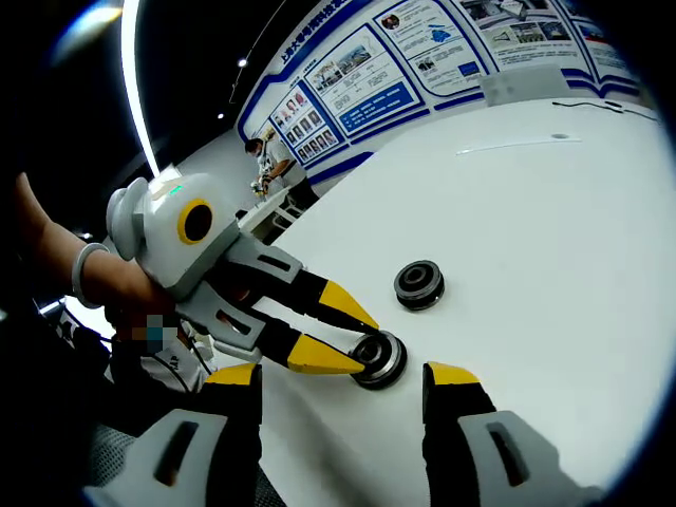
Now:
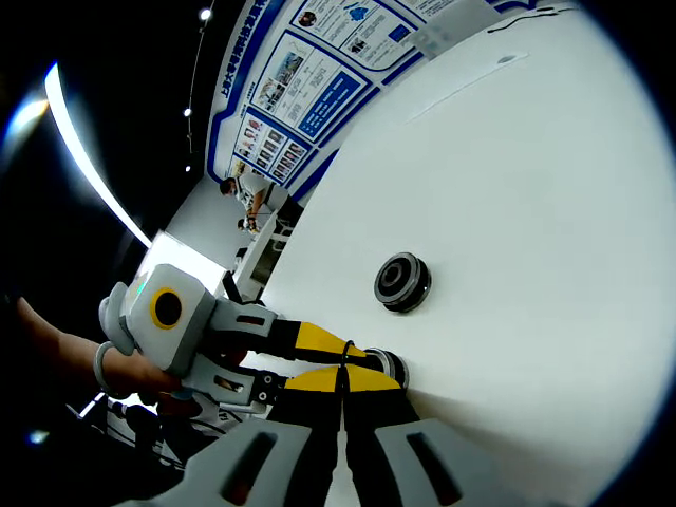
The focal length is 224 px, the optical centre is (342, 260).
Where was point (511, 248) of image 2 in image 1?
[518, 286]
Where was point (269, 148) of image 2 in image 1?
[304, 126]
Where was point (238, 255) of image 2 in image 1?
[236, 215]
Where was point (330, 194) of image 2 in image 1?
[356, 190]
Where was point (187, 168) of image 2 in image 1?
[220, 115]
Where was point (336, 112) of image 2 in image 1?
[380, 117]
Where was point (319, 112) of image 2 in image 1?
[364, 111]
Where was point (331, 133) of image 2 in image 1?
[367, 135]
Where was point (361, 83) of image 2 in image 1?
[414, 100]
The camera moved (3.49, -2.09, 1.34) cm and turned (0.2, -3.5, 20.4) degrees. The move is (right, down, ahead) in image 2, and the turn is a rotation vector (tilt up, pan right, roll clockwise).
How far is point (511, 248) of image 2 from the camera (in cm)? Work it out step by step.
In image 1: (518, 286)
Lens distortion: too large to triangulate
Estimated depth ≈ 10.6 cm
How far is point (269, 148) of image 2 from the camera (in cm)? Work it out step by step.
In image 1: (304, 126)
Lens distortion: too large to triangulate
Estimated depth ≈ 283.2 cm
